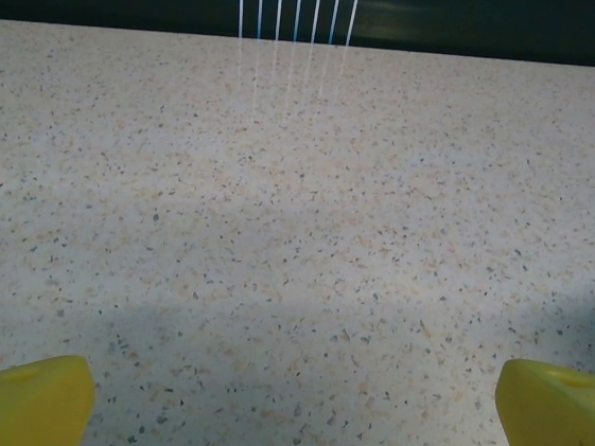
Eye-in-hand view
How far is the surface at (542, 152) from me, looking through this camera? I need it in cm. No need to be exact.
33cm or so.
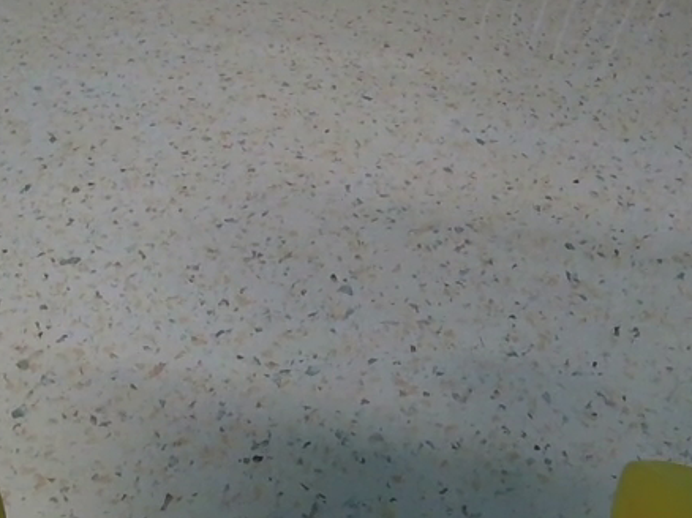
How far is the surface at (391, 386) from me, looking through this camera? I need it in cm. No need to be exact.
20cm or so.
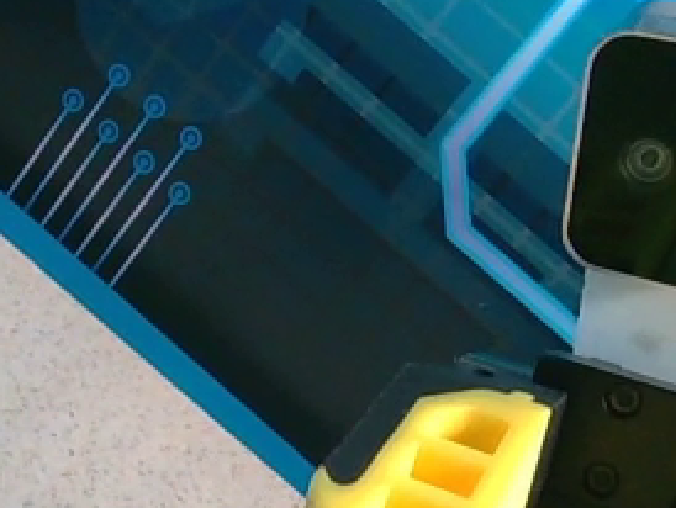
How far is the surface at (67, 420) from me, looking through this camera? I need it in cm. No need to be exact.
58cm or so.
